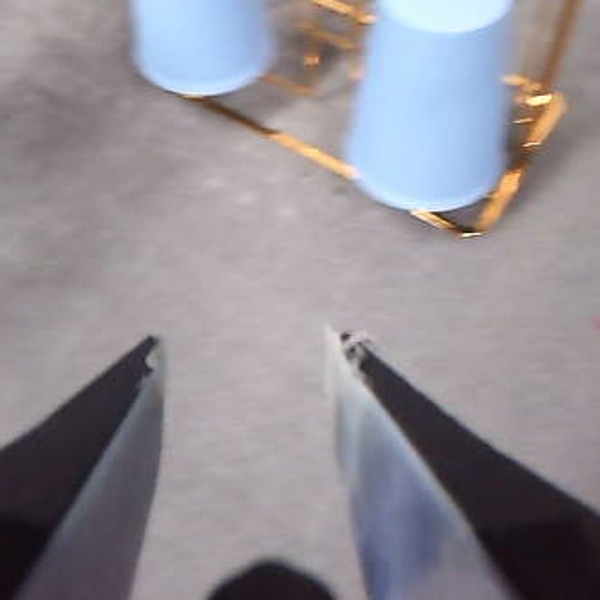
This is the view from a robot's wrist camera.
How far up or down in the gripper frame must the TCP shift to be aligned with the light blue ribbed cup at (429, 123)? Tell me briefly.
Move the gripper 31 millimeters down.

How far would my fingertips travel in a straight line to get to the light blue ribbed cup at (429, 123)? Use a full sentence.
Measured at the fingertips, my distance to the light blue ribbed cup at (429, 123) is 259 millimeters.

